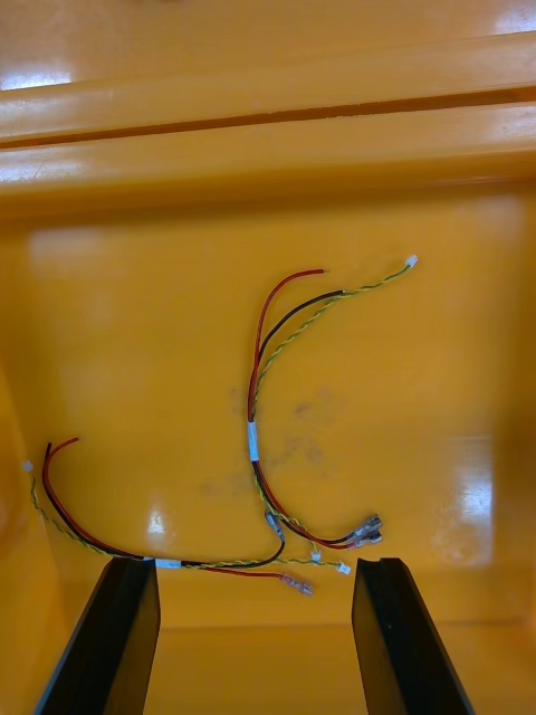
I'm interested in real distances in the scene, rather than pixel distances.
Say how far the point at 335,302 is from the point at 389,113. Roughly is fine. Tell me briefly.
My estimate is 96mm.
Say how far the point at 488,244 is from the point at 103,171. Roughly is fine. Tell me briefly.
My estimate is 176mm.
Say how far the point at 72,267 is from the point at 325,678. Roughly is fine. Tell me briefly.
My estimate is 274mm.
Range to the point at 335,302? Roughly is fine. Tell me briefly.
Depth: 222mm.
From the camera, how far is the point at 488,244? Roughly is fine. Tell me briefly.
Close to 212mm.
Tell me how much more distant the point at 325,678 is than the point at 389,113. Roughly is fine. Tell me briefly.
Something like 117mm.
What's the depth to the point at 337,685? Roughly is fine. Tell me briefly.
About 254mm.
